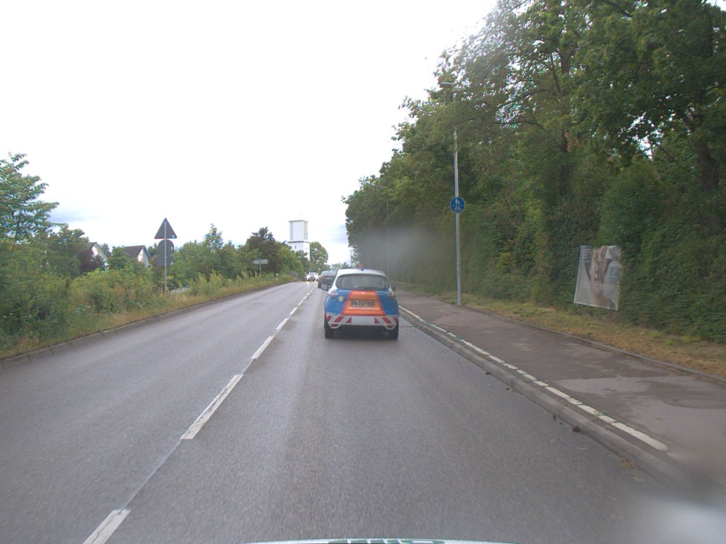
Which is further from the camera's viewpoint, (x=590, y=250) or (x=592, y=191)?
(x=592, y=191)

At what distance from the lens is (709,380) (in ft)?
31.0

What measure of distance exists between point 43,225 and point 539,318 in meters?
12.3

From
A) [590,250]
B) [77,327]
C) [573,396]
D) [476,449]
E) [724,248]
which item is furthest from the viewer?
[590,250]

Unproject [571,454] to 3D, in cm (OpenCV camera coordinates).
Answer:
(178, 149, 631)

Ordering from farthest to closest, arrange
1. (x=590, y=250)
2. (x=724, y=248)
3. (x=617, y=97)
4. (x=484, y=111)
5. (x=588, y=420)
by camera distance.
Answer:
(x=484, y=111), (x=590, y=250), (x=617, y=97), (x=724, y=248), (x=588, y=420)

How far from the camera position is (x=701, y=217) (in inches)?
595

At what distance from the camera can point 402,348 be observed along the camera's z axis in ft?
49.0

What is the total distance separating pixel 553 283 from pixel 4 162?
1537cm

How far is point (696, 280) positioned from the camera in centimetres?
1380

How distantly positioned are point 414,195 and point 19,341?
3436cm

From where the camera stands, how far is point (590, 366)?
11.1 meters

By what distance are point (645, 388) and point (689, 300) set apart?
575cm

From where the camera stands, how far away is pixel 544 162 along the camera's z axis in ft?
73.9

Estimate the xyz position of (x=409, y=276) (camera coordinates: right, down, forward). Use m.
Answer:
(3.69, 0.35, 57.76)

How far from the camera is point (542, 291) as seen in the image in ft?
76.2

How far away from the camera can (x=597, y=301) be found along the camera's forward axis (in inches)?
737

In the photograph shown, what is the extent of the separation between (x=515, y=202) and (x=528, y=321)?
1458 cm

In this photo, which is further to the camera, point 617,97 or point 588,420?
point 617,97

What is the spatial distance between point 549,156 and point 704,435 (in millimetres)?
16804

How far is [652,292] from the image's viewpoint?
50.9ft

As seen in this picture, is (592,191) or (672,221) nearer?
(672,221)

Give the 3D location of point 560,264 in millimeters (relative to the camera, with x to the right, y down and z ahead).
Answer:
(5732, -202, 21401)
